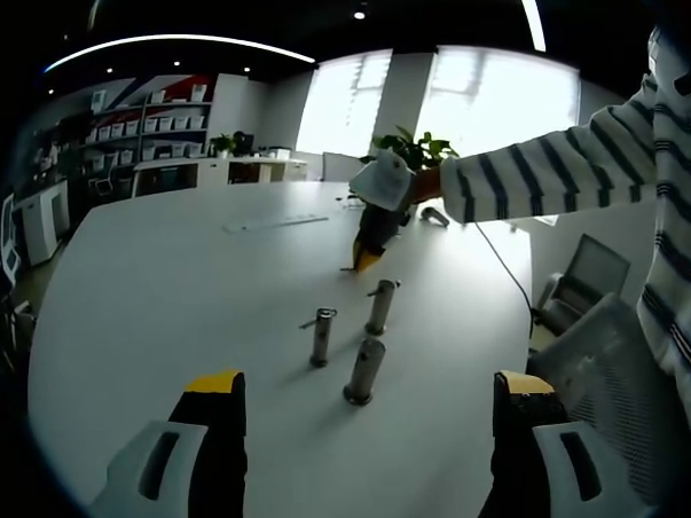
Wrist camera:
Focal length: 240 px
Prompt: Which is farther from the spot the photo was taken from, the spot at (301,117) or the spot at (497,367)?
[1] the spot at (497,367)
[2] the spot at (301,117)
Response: 2

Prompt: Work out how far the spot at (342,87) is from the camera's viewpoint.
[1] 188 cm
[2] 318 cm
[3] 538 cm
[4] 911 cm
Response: 2

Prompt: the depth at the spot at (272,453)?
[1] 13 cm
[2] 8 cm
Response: 1

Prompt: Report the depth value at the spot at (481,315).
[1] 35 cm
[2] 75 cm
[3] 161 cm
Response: 1

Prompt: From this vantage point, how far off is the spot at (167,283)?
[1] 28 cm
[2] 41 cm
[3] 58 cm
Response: 1

